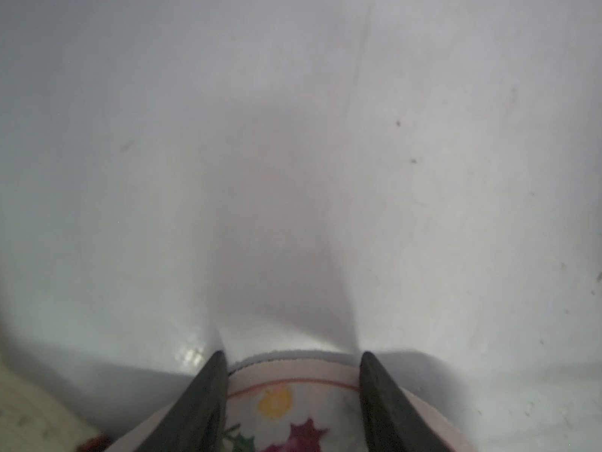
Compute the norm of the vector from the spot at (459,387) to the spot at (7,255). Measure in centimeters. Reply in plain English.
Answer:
Close to 17.0 cm.
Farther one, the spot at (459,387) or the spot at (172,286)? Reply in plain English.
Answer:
Looks like the spot at (459,387).
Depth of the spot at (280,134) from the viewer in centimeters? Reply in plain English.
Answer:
About 8.1 cm.
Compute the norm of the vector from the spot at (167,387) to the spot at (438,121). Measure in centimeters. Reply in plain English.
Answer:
About 12.9 cm, straight-line.
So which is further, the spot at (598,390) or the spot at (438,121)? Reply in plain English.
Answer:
the spot at (598,390)
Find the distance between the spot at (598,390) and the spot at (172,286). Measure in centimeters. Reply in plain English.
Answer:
Estimated: 18.6 cm.
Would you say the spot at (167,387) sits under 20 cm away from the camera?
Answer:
yes
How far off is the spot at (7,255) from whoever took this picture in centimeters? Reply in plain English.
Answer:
The depth is 7.8 cm.
